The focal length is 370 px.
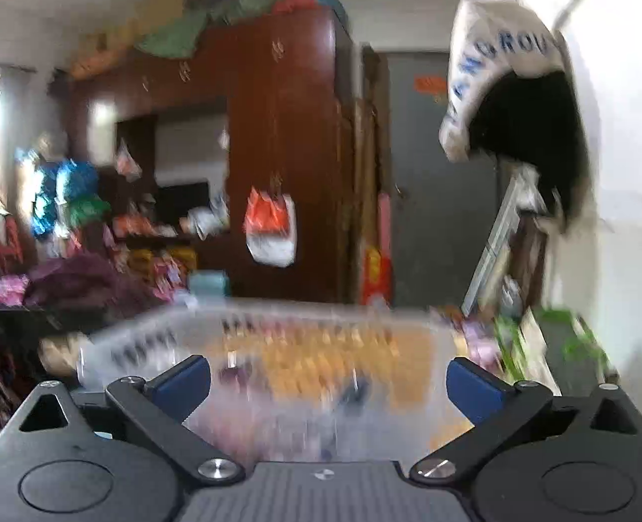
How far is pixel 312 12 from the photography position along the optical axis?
85.14 inches

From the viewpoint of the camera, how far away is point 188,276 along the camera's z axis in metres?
2.567

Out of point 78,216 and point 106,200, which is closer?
point 78,216

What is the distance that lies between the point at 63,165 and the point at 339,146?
7.831ft

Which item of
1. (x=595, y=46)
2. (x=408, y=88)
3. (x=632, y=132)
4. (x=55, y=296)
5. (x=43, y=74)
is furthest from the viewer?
(x=43, y=74)

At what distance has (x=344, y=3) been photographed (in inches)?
101.13

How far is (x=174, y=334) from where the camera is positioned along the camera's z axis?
0.359 meters

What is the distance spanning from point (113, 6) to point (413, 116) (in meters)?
3.090

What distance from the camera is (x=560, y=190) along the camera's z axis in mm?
1027

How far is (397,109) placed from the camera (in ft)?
7.973

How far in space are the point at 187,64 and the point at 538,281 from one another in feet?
8.992

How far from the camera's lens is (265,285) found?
252.5cm

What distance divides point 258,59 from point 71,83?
2186 millimetres

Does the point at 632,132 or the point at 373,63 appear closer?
the point at 632,132

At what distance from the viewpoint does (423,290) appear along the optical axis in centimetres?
255.6

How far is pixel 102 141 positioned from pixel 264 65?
1.657m

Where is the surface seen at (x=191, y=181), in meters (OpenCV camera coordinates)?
(-1.076, -0.662, 2.922)

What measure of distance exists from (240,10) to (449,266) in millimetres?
2423

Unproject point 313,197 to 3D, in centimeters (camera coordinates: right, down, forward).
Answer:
(-5.1, -41.0, 237.4)

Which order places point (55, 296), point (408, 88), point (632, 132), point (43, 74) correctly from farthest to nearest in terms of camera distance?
1. point (43, 74)
2. point (408, 88)
3. point (55, 296)
4. point (632, 132)

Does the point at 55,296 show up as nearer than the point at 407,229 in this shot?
Yes

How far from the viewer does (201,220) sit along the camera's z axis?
2.640 metres

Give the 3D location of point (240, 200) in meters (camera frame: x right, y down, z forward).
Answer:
(-0.550, -0.419, 2.499)
